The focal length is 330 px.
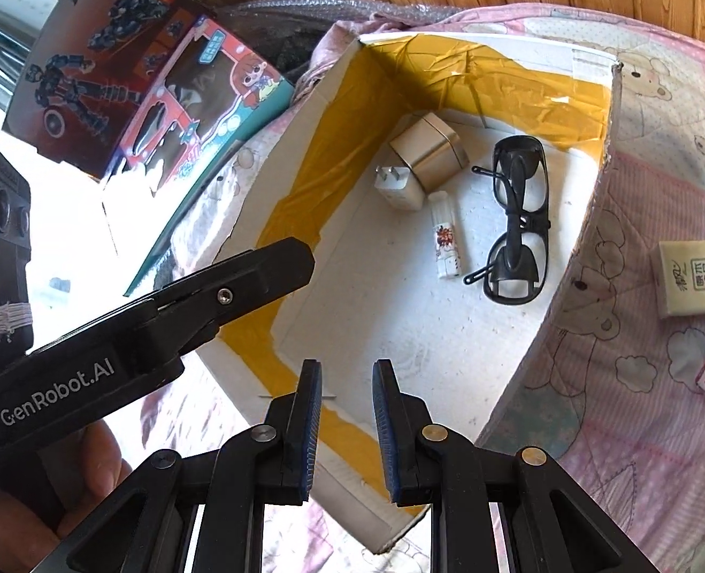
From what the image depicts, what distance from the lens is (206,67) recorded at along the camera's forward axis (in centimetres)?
41.4

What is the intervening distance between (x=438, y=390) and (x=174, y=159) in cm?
51.2

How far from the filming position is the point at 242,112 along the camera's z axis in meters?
0.396

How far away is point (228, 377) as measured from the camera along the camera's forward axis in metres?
0.214

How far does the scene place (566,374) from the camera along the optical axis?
0.197 m

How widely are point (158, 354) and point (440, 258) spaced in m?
0.234

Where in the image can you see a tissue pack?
(694, 278)

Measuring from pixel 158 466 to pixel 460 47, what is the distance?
29.1cm

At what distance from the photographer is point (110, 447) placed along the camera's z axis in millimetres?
89

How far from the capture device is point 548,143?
23.9 centimetres

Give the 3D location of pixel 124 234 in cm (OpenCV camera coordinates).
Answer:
(-43.6, -9.9, 51.7)

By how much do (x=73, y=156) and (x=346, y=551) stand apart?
839 millimetres

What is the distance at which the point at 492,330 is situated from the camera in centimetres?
23.6

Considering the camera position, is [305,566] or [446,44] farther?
[305,566]

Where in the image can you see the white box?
[488,340]

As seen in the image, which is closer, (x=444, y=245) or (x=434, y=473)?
(x=434, y=473)

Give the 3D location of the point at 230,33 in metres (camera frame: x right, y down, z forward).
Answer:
(-0.192, -0.408, 0.390)

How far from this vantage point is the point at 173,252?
482 millimetres

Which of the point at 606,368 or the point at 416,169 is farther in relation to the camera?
the point at 416,169

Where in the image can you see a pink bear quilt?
[629,358]
